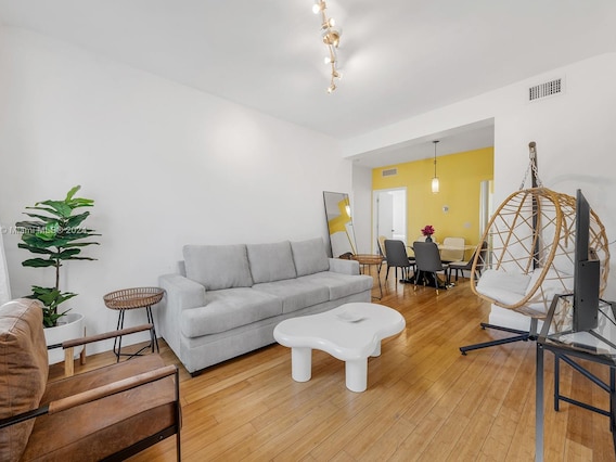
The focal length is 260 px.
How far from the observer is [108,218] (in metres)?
2.40

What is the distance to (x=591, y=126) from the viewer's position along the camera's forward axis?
8.40 feet

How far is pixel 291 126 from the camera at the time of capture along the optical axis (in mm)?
4017

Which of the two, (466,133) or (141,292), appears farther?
(466,133)

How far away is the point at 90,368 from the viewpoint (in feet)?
6.79

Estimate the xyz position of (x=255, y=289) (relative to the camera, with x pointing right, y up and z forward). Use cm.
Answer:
(-60, -64, 284)

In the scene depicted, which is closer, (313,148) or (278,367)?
(278,367)

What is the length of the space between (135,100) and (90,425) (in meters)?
2.77

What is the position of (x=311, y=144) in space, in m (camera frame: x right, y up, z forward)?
(0.04, 1.45, 4.35)

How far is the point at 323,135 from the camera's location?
4551 mm

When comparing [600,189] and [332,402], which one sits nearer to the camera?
[332,402]

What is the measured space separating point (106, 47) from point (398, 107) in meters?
3.27

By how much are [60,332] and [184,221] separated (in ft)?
4.76

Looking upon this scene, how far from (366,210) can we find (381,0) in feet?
17.5

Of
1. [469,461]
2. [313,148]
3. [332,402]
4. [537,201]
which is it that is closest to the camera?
[469,461]

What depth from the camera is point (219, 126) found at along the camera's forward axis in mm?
3179

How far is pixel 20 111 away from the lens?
1.98 meters

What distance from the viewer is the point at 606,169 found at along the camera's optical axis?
248 cm

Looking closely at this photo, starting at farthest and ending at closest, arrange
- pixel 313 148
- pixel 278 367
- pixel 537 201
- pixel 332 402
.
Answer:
pixel 313 148
pixel 537 201
pixel 278 367
pixel 332 402

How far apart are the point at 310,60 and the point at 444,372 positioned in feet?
9.73

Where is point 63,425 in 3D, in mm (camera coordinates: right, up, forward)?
(-998, -791, 999)

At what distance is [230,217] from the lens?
3314 mm

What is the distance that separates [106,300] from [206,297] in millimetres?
796
